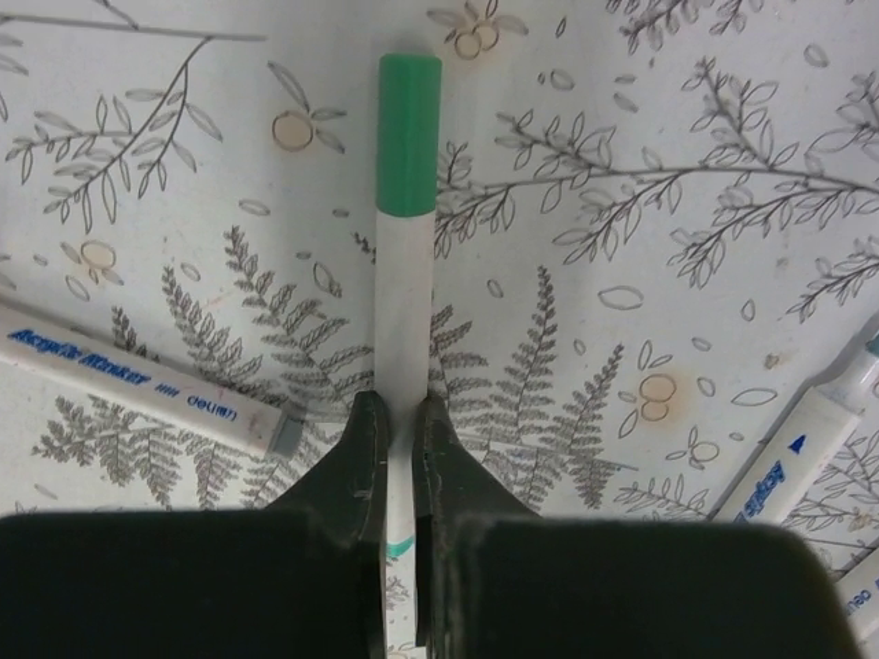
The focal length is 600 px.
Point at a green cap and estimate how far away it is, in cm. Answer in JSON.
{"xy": [408, 74], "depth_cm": 11.2}
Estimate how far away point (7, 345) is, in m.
0.138
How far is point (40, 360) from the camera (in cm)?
13.9
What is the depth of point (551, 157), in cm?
12.7
